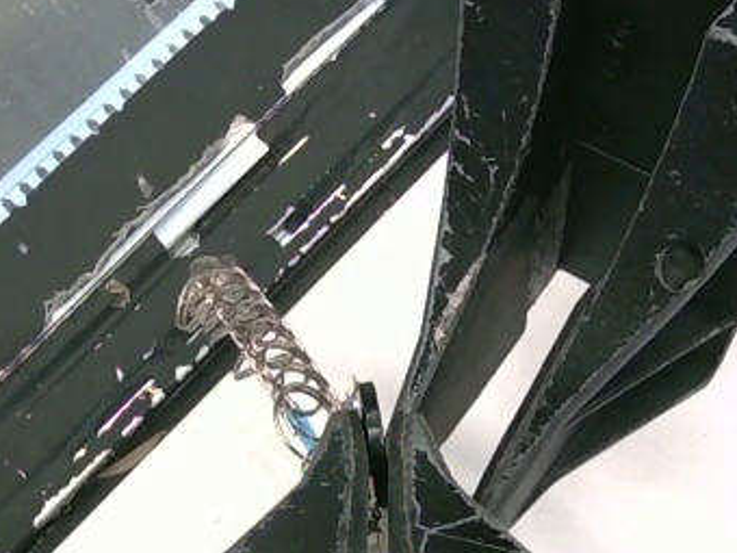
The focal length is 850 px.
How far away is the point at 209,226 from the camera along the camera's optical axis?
1.351 ft

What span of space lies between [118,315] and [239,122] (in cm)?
10.9

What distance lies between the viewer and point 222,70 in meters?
0.424

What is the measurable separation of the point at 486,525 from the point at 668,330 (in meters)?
0.105

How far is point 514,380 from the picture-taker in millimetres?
408

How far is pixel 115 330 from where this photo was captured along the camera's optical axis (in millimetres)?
399

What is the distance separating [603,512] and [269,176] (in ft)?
0.756

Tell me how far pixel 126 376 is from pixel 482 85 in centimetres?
28.1

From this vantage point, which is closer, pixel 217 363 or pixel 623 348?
pixel 623 348

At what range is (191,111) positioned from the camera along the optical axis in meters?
0.419

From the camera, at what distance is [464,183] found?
17.3 cm

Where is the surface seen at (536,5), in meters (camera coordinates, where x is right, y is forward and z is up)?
(0.029, 0.148, 0.046)

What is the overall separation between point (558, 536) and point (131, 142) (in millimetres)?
279

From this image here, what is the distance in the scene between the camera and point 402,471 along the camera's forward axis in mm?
111

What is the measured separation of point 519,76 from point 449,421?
83mm

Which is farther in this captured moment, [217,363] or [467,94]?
[217,363]

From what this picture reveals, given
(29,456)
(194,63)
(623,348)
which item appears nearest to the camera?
(623,348)

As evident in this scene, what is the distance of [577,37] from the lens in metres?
0.160

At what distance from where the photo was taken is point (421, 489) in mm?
103

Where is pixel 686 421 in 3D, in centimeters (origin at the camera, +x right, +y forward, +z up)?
(15.8, 41.2, -7.2)

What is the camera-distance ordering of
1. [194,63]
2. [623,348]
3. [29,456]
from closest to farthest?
[623,348]
[29,456]
[194,63]

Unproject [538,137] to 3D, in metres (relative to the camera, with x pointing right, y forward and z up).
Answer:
(0.033, 0.166, 0.027)
